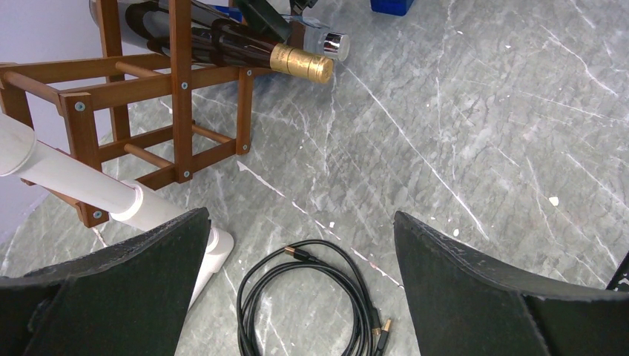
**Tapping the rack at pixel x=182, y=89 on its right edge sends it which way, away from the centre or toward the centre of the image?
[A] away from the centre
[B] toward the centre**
A

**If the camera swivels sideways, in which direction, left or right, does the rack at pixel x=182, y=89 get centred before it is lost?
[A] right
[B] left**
B

